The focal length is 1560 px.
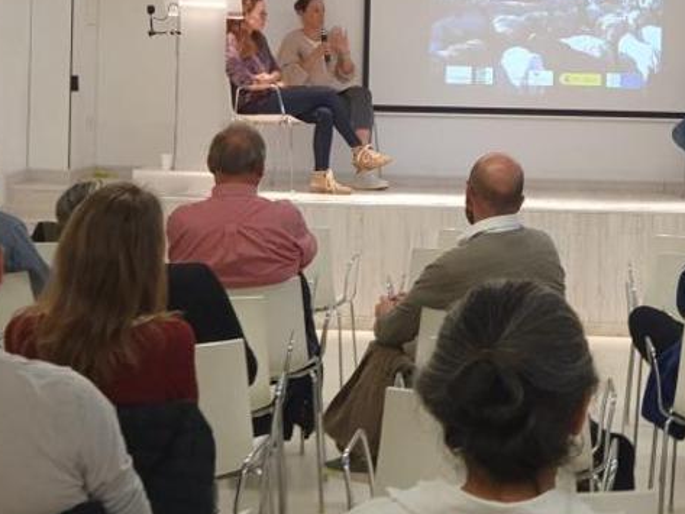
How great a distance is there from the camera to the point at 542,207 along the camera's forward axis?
9.26 metres

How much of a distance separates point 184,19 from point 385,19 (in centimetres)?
192

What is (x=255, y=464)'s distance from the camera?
12.5ft

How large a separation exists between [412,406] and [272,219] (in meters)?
1.96

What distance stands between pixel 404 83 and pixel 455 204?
272 cm

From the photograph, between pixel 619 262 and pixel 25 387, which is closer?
pixel 25 387

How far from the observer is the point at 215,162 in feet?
17.7

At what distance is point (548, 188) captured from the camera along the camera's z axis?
11.7 meters

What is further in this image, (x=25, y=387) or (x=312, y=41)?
(x=312, y=41)

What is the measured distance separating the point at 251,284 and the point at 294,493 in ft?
2.64

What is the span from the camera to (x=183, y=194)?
1025 centimetres

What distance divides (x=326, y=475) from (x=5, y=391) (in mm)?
3332

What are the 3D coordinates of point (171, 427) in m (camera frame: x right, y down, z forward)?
(-0.32, 0.32, 2.97)

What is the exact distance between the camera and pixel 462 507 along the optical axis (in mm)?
1853

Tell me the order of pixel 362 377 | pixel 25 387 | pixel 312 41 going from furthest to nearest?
pixel 312 41
pixel 362 377
pixel 25 387

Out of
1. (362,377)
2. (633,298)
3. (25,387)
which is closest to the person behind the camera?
(25,387)

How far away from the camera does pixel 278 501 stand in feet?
15.2

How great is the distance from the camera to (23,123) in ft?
38.4

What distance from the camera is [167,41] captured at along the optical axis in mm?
12190

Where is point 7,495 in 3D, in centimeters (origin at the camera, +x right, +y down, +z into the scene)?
(-49, 35, 233)

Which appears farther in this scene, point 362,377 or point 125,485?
point 362,377

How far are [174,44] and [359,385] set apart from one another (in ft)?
21.3

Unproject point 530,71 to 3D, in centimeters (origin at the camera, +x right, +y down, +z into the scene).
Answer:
(143, -141, 1178)
